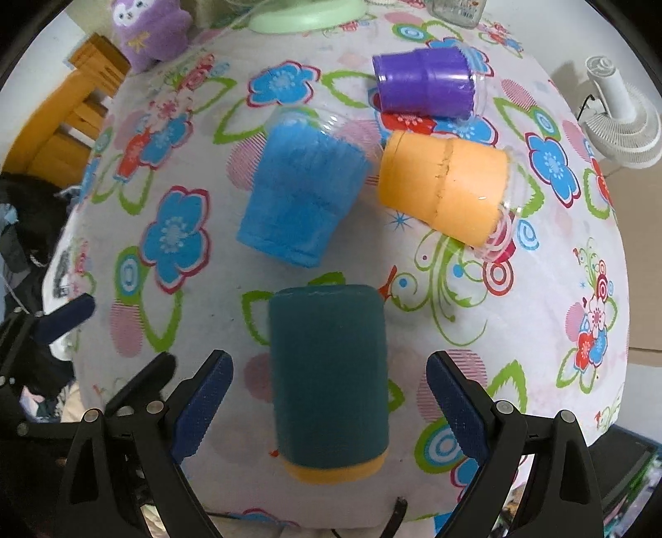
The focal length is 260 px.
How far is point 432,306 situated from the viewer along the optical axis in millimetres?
168

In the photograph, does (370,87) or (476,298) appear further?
(370,87)

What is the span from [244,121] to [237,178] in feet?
0.213

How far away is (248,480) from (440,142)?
0.294 metres

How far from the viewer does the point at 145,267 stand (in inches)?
7.58

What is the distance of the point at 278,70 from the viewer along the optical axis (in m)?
0.199

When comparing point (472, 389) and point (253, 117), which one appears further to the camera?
point (253, 117)

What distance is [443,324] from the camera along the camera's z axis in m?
0.166

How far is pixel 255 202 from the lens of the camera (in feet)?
0.430

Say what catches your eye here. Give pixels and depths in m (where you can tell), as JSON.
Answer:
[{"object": "dark teal cup", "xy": [328, 379], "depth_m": 0.113}, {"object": "floral tabletop", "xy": [558, 289]}]

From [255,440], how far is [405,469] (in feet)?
0.406

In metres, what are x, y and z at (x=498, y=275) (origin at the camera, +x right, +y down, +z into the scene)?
(0.130, -0.006, 0.164)

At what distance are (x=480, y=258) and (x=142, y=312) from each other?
0.292 metres

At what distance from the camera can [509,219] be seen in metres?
0.165

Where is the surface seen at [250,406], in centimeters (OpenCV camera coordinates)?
(-6.0, 9.5, 17.4)

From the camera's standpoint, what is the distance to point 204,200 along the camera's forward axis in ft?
0.627

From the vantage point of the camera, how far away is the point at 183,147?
0.657ft

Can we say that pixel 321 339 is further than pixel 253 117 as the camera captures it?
No
